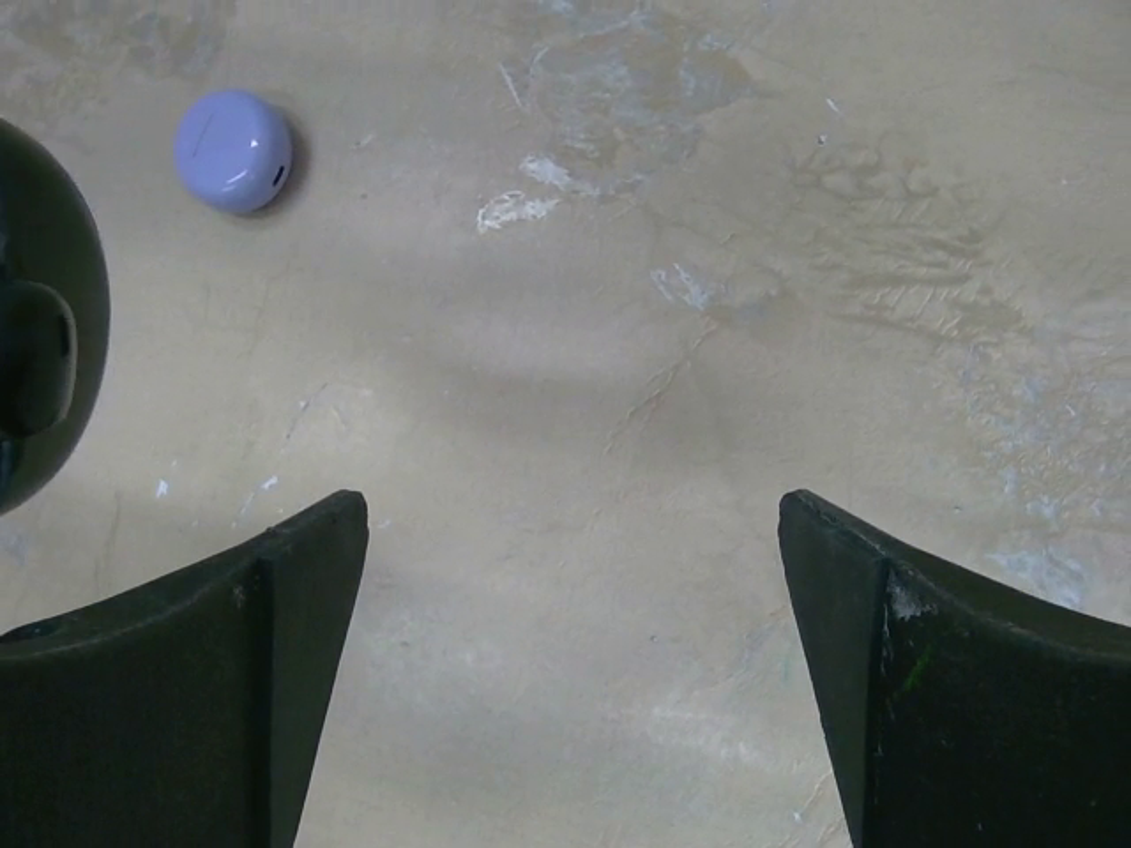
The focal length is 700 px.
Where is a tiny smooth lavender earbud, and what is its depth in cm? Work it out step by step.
Location: (235, 151)
Endpoints: (180, 124), (287, 177)
Size in the image = sqrt((287 - 180)**2 + (177 - 124)**2) = 119 px
Real size ~ 4.8 cm
Depth = focal length * real size / size in the image = 700 * 4.8 / 119 = 28.2 cm
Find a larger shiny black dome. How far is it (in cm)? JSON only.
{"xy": [36, 354], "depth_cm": 7.7}
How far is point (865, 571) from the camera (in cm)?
10.6
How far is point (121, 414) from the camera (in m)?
0.309
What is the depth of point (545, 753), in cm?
26.7
